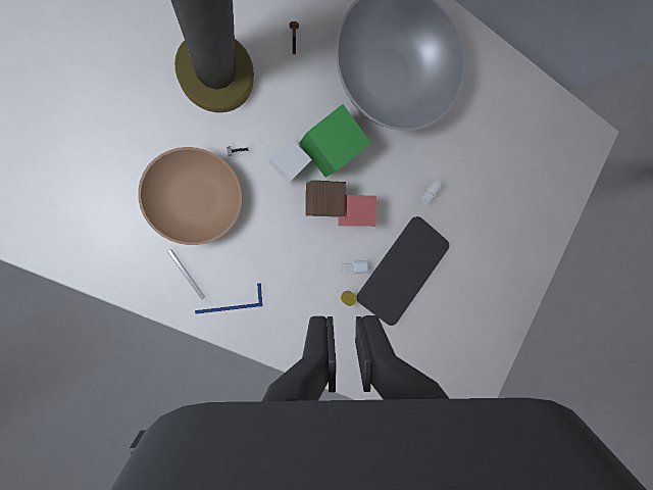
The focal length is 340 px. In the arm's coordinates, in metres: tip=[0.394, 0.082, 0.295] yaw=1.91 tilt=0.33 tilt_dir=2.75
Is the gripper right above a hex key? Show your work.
Hex key: pixel (237, 306)
Spot straight below the gripper: (274, 256)
Error right in the picture ≈ -0.050 m
Error up in the picture ≈ -0.063 m
Picture right, in the arm's axes = (cos(yaw), sin(yaw)) = (cos(1.91), sin(1.91)) = (-0.333, 0.943)
Picture up, in the arm's axes = (-sin(yaw), cos(yaw)) = (-0.943, -0.333)
Move = error right · picture right + error up · picture up = -0.050 · (-0.333, 0.943) + (-0.063) · (-0.943, -0.333) = (0.076, -0.026) m
Goal = tip + move = (0.394, 0.082) + (0.076, -0.026) = (0.470, 0.056) m
Distance to move = √(0.076² + (-0.026)²) = 0.080 m
Lined up (within 0.02 m)? 0.080 ≥ 0.02, so no
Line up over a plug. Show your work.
Plug: pixel (355, 266)
Spot straight below the gripper: (274, 256)
Error right in the picture ≈ 0.109 m
Error up in the picture ≈ -0.015 m
Picture right, in the arm's axes = (cos(yaw), sin(yaw)) = (cos(1.91), sin(1.91)) = (-0.333, 0.943)
Picture up, in the arm's axes = (-sin(yaw), cos(yaw)) = (-0.943, -0.333)
Move = error right · picture right + error up · picture up = 0.109 · (-0.333, 0.943) + (-0.015) · (-0.943, -0.333) = (-0.022, 0.108) m
Goal = tip + move = (0.394, 0.082) + (-0.022, 0.108) = (0.372, 0.190) m
Distance to move = √((-0.022)² + 0.108²) = 0.110 m
Lined up before moving (within 0.02 m)? 0.110 ≥ 0.02, so no
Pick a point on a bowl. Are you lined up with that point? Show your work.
Bowl: pixel (190, 196)
Spot straight below the gripper: (274, 256)
Error right in the picture ≈ -0.103 m
Error up in the picture ≈ 0.079 m
Picture right, in the arm's axes = (cos(yaw), sin(yaw)) = (cos(1.91), sin(1.91)) = (-0.333, 0.943)
Picture up, in the arm's axes = (-sin(yaw), cos(yaw)) = (-0.943, -0.333)
Move = error right · picture right + error up · picture up = -0.103 · (-0.333, 0.943) + 0.079 · (-0.943, -0.333) = (-0.040, -0.123) m
Goal = tip + move = (0.394, 0.082) + (-0.040, -0.123) = (0.354, -0.041) m
Distance to move = √((-0.040)² + (-0.123)²) = 0.129 m
Lined up (within 0.02 m)? 0.129 ≥ 0.02, so no
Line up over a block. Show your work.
Block: pixel (324, 198)
Spot straight below the gripper: (274, 256)
Error right in the picture ≈ 0.059 m
Error up in the picture ≈ 0.075 m
Picture right, in the arm's axes = (cos(yaw), sin(yaw)) = (cos(1.91), sin(1.91)) = (-0.333, 0.943)
Picture up, in the arm's axes = (-sin(yaw), cos(yaw)) = (-0.943, -0.333)
Move = error right · picture right + error up · picture up = 0.059 · (-0.333, 0.943) + 0.075 · (-0.943, -0.333) = (-0.090, 0.031) m
Goal = tip + move = (0.394, 0.082) + (-0.090, 0.031) = (0.304, 0.113) m
Distance to move = √((-0.090)² + 0.031²) = 0.095 m
Lined up before moving (within 0.02 m)? 0.095 ≥ 0.02, so no
